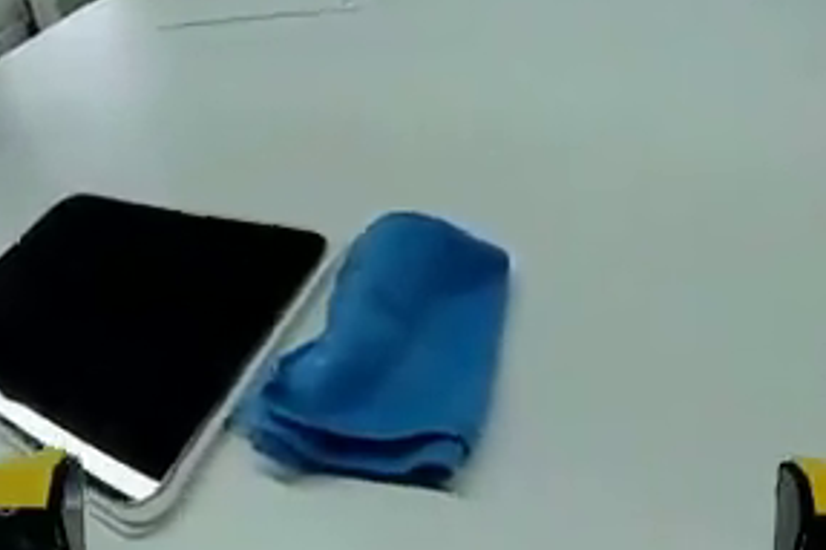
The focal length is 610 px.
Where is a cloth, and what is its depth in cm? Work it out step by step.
Pixel: (389, 346)
Edges: (323, 324), (490, 408)
Span in pixels = √((490 − 323)² + (408 − 324)²) = 187 px
Actual span ≈ 6.4 cm
Distance = focal length × actual span ÷ span in pixels = 610 × 6.4 ÷ 187 = 20.9 cm
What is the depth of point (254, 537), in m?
0.171
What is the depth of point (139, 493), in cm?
18.2
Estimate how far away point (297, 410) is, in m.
0.184
